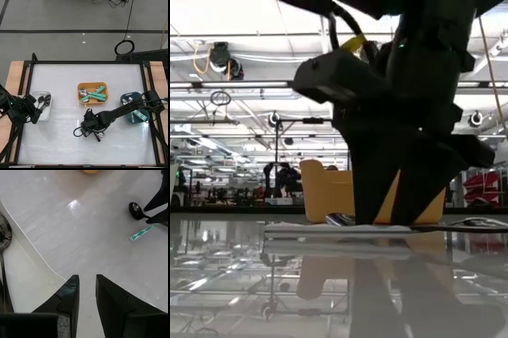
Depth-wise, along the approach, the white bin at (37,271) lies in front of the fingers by 14.2 cm.
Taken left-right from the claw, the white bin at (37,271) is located 6.9 cm to the left.
